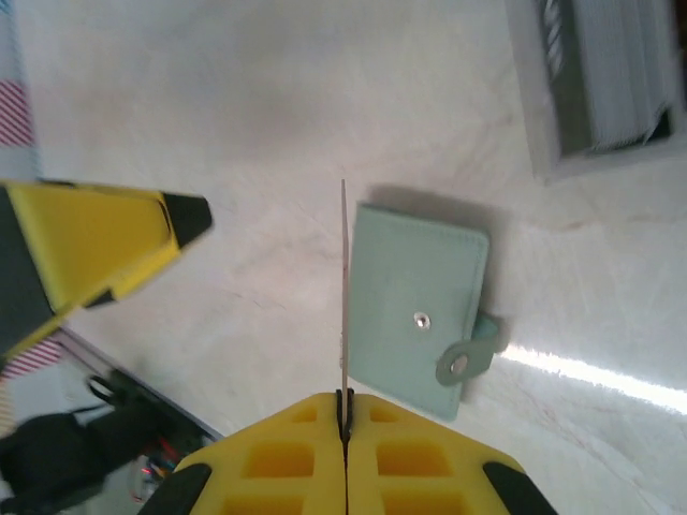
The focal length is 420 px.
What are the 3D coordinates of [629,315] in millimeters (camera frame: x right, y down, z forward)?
(120, 23, 172)

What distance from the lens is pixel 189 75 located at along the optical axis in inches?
12.72

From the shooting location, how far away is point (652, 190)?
15.9 cm

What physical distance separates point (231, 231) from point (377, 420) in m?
0.272

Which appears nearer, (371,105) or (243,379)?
(371,105)

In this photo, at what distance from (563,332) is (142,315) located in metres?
0.421

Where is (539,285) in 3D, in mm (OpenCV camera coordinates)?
(92, 12, 192)

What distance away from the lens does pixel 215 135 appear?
1.044ft

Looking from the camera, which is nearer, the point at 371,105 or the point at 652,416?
the point at 652,416

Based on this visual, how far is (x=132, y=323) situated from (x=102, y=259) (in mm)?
405

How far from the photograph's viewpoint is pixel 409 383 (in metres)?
0.230

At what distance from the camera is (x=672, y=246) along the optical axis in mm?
158

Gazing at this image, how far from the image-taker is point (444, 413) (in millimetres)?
221

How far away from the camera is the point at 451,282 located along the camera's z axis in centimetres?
20.2

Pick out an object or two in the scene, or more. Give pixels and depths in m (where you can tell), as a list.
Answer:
- card holder (413, 311): 0.218 m
- yellow-orange credit card (345, 279)

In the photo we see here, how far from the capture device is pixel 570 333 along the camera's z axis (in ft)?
0.615

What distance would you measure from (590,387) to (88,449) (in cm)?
44.0

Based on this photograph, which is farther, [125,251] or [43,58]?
[43,58]
